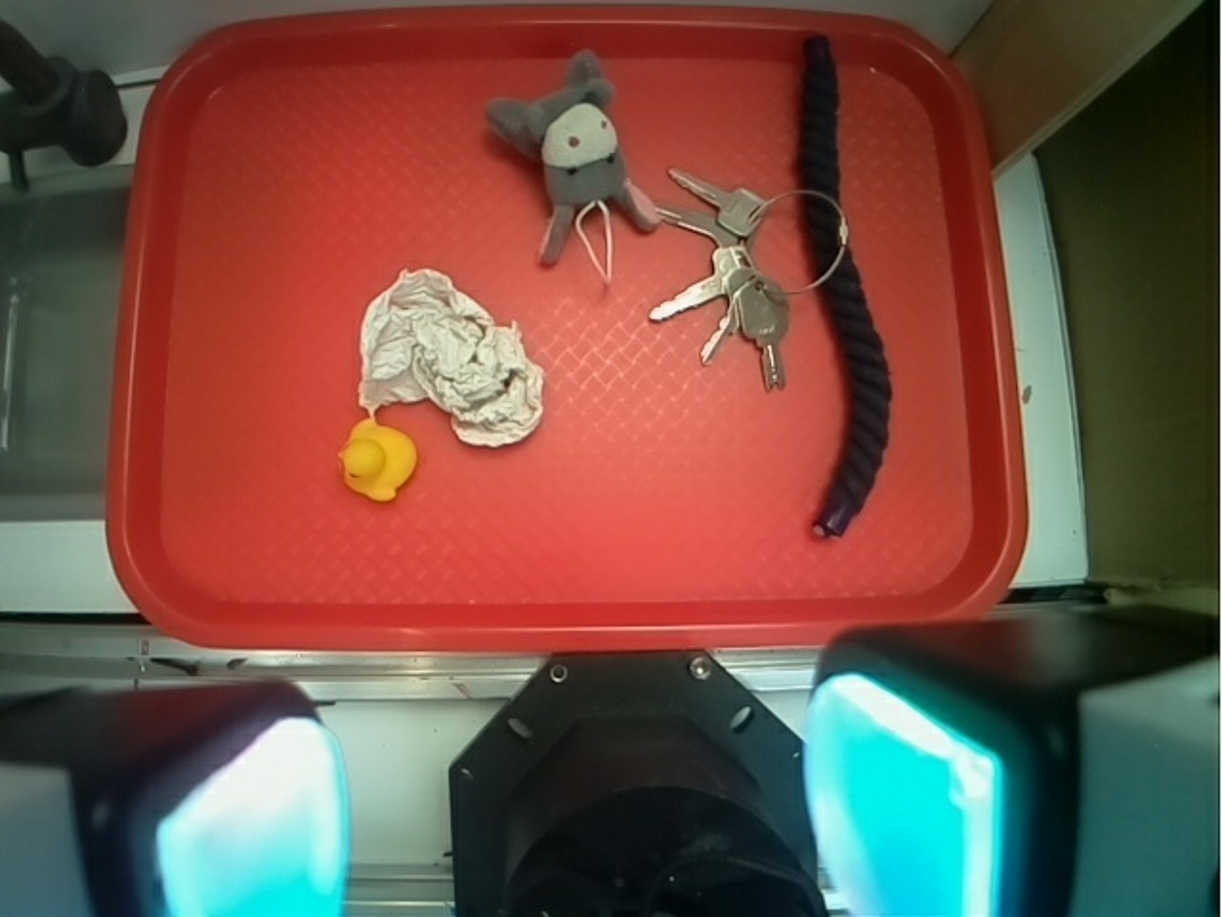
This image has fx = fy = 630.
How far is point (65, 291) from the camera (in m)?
0.316
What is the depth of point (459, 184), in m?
0.307
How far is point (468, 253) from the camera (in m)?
0.303
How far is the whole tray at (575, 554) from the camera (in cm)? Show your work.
Real size ≈ 42.3 cm
Edges: (120, 336), (1007, 322)
Apparent size = √((1007 - 120)² + (336 - 322)²) = 887 px
Distance from the camera = focal length × real size / apparent size = 630 × 42.3 / 887 = 30.0 cm
